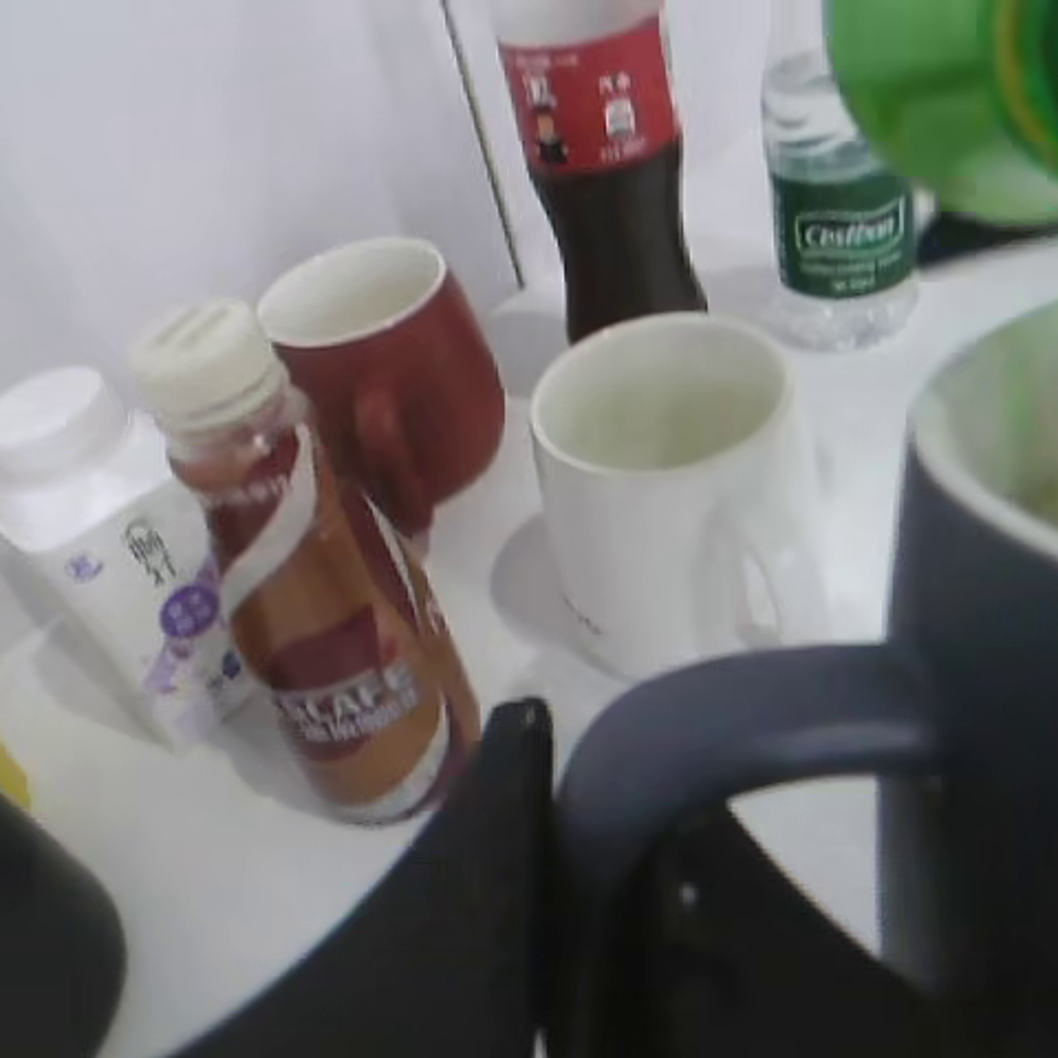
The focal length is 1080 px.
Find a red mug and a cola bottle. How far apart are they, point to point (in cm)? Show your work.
Red mug: at (373, 331), depth ≈ 40.0 cm
Cola bottle: at (585, 60), depth ≈ 37.6 cm
Difference across the image ≈ 11.8 cm
Depth difference = 40.0 - 37.6 = 2.4 cm
Distance = √(difference across the image² + depth difference²) = √(11.8² + 2.4²) = 12.0 cm
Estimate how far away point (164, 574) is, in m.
0.344
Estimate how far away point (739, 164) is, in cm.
63.6
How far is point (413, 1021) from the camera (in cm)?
6.4
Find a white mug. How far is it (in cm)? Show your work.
Position in the image: (657, 534)
Edge pixels: (548, 518), (813, 461)
Span in the image = √((813 - 548)² + (518 - 461)²) = 271 px
Real span ≈ 8.1 cm
Depth = focal length · real span / span in the image = 1080 · 8.1 / 271 = 32.3 cm
